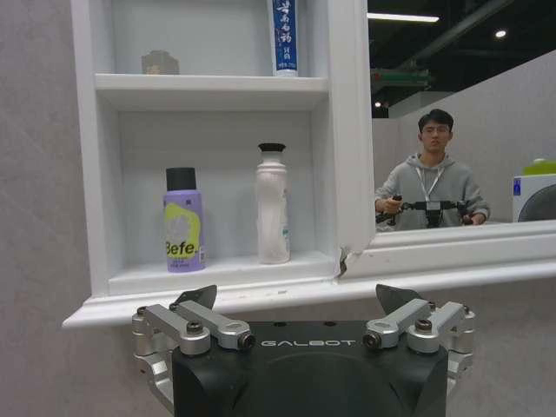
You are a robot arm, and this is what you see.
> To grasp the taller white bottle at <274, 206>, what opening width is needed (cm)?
It's about 3.5 centimeters across.
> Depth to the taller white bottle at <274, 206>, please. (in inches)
Roughly 15.7 inches.
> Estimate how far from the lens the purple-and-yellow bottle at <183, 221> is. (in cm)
Approximately 37.8 centimeters.
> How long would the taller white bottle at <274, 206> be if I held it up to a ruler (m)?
0.141 meters end to end.
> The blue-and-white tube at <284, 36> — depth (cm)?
41.6 centimeters or so.
